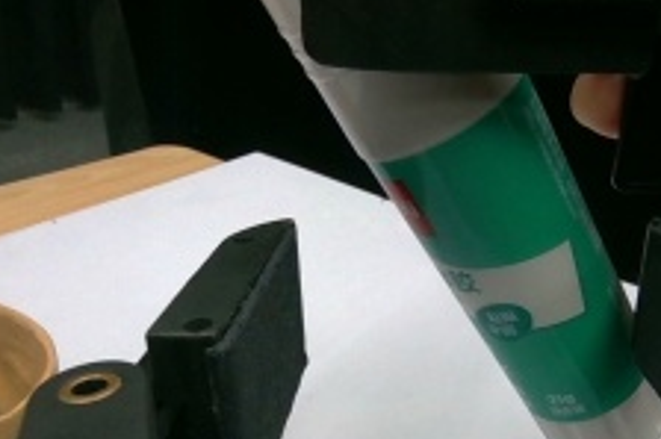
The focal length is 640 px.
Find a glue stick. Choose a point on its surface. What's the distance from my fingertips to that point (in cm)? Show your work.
Where the fingertips would meet: at (452, 267), depth ≈ 10.8 cm
Glue stick: at (450, 131), depth ≈ 8.3 cm
Forward = object depth − fingertip depth = 8.3 − 10.8 = -2.5 cm
Right of the fingertips ≈ -0.1 cm
Down from the fingertips ≈ -1.7 cm
Total distance = √(forward² + right² + down²) = √((-2.5)² + (-0.1)² + (-1.7)²) = 3.0 cm
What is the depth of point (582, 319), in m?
0.099
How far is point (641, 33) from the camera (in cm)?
7.0
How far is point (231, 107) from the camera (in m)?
1.260
